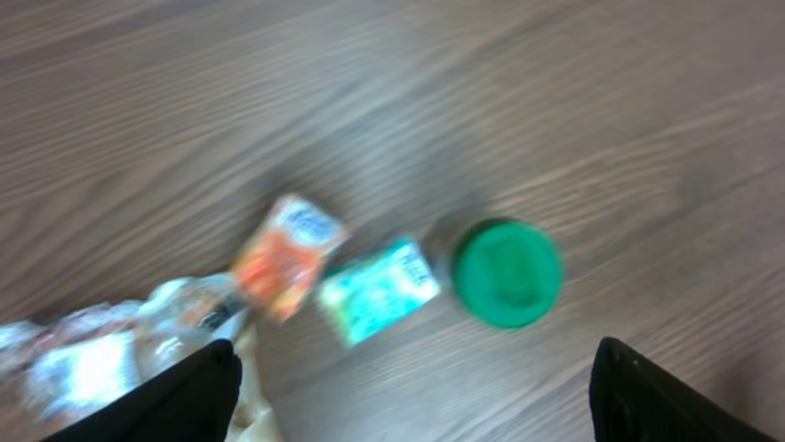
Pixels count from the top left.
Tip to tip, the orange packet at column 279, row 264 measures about 8 centimetres.
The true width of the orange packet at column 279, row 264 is 5 centimetres.
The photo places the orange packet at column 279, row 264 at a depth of 27 centimetres.
